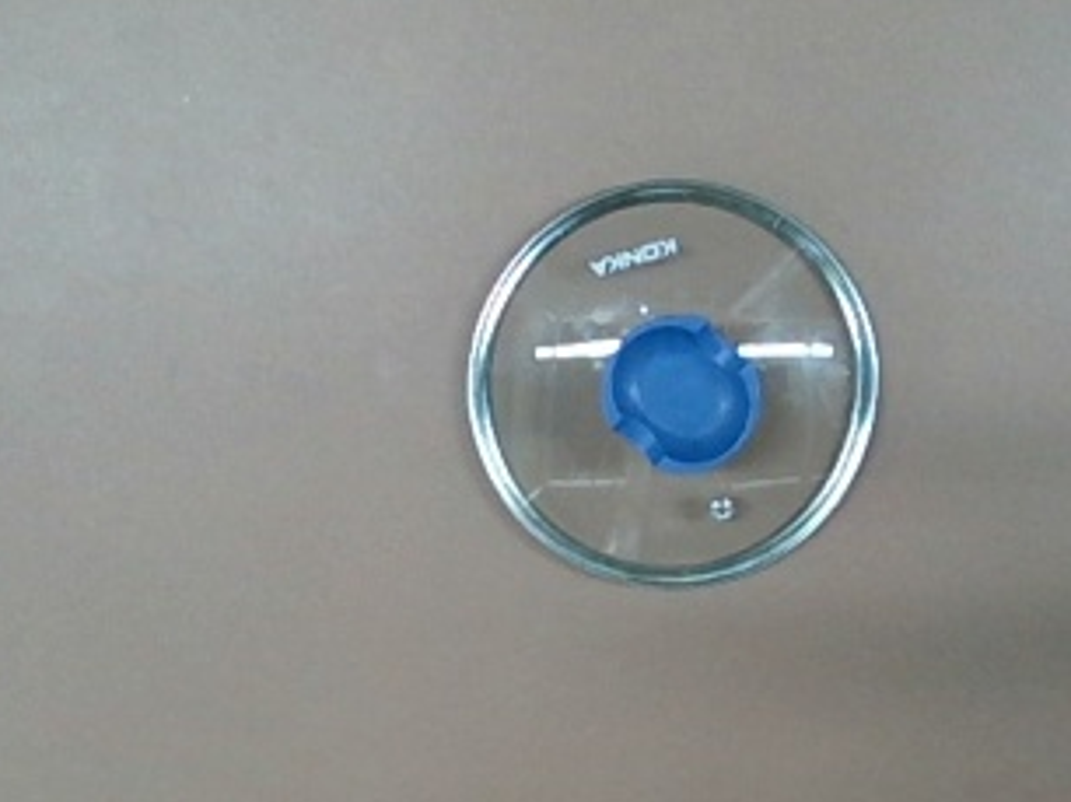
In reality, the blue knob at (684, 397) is 6.1 cm wide.
